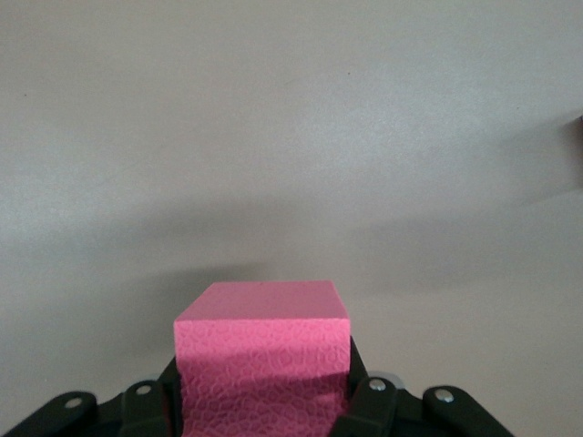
[request] From this vantage point, how far off is pixel (209, 37)? No need to be exact. Reply in plain English.
[reply] Somewhere near 11 inches.
[request] depth from camera for pixel (266, 340)
No need to be exact. Reply in plain English.
[reply] 5 inches, roughly.
[request] What's the distance to the red foam cube seen at (261, 354) from the camera position? No need to be exact. Reply in plain English.
[reply] That's 5 inches.
[request] The red foam cube seen at (261, 354) and pixel (360, 49): distance? No need to be exact. Reply in plain English.
[reply] 10 inches or so.
[request] For this image, determine the depth of pixel (316, 111). No need to be exact. Reply in plain English.
[reply] 12 inches, roughly.
[request] Distance of pixel (14, 132) from the lens? No need to be exact. Reply in plain English.
[reply] Maybe 12 inches.
[request] ok so pixel (290, 84) and pixel (226, 306), which one is further away from the camera in this shot
Reply in plain English.
[reply] Probably pixel (290, 84).
[request] Estimate how far from the lens pixel (360, 49) is. No need to be exact. Reply in plain English.
[reply] Roughly 12 inches.
